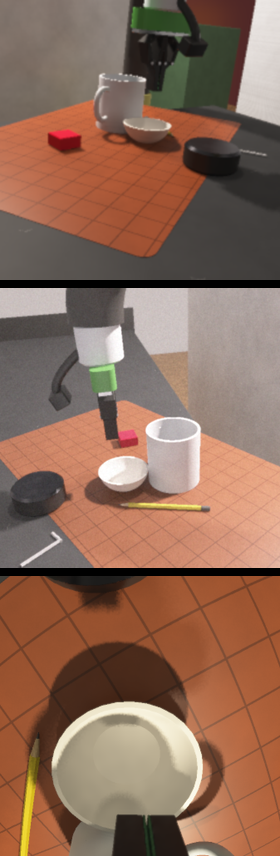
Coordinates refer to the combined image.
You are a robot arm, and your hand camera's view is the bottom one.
1. What's the horizontal offset of the bowl at (126, 764) from the tool tip in this view? Reply in plain English.
The side-to-side move that centers the gripper on the bowl at (126, 764) is 0.3cm to the left.
2. What's the z-distance of the bowl at (126, 764) from the camera? Reply in plain English.
Along the camera's viewing axis, the bowl at (126, 764) is 17.6cm out.
